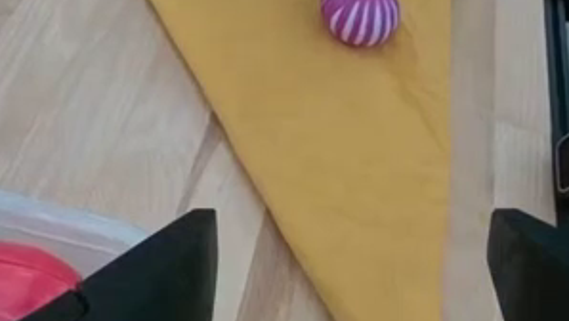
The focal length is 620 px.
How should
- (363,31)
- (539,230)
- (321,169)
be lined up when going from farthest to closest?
(363,31) → (321,169) → (539,230)

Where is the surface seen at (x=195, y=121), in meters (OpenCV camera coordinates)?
(-0.054, -0.024, 0.376)

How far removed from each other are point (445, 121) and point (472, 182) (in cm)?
4.6

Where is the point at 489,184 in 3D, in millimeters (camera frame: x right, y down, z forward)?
(134, 15, 401)

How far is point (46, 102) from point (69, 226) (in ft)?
0.38

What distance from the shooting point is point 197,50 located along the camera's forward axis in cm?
39.6

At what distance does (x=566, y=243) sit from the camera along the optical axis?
8.9cm

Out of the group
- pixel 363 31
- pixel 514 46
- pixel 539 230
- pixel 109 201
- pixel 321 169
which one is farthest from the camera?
pixel 514 46

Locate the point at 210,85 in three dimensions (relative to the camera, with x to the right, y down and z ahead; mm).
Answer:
(-45, -47, 383)

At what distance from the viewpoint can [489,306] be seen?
0.35 metres

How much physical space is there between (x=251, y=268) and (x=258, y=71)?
132 millimetres

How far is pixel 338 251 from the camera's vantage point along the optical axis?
13.34 inches

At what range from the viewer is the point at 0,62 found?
369 millimetres

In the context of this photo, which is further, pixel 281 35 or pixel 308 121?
pixel 281 35

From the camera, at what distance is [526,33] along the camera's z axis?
493 mm

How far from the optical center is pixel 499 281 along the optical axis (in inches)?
4.08

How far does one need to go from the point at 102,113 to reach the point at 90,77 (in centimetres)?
2.8

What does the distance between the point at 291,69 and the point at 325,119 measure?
0.140ft

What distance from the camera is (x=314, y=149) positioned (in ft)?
1.24

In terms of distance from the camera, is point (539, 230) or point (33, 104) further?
point (33, 104)

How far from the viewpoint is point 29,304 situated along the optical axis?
257 millimetres

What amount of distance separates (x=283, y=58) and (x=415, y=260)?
157 millimetres
